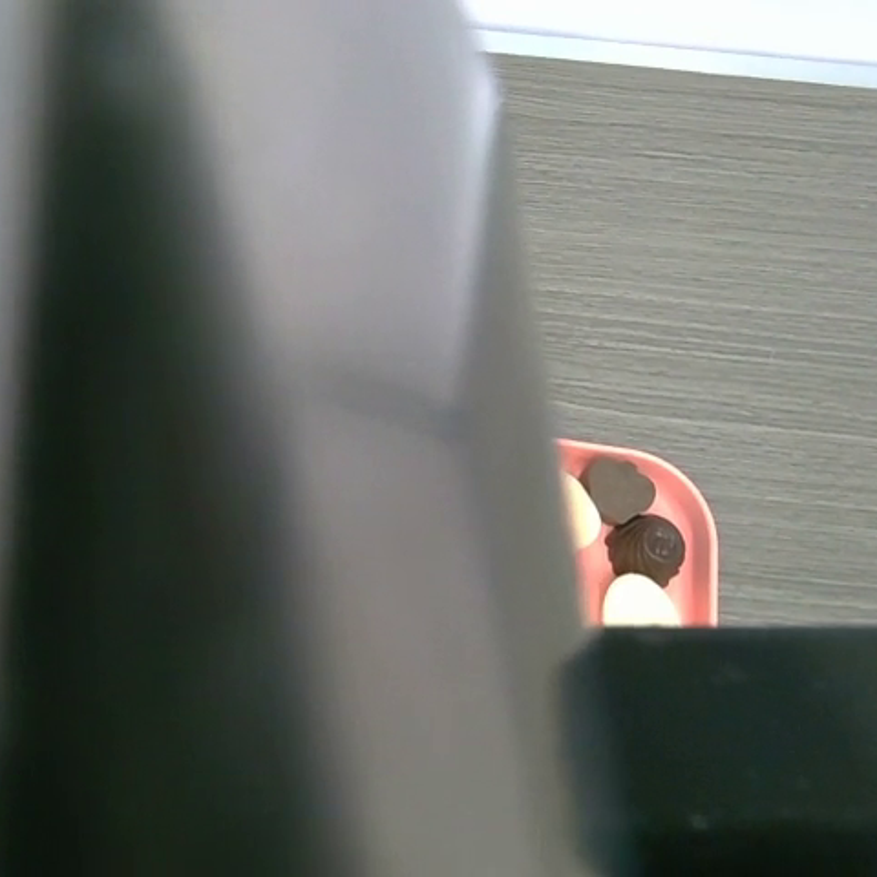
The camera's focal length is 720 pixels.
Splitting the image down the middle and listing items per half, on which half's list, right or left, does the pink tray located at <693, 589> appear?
right
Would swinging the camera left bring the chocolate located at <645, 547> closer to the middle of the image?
no
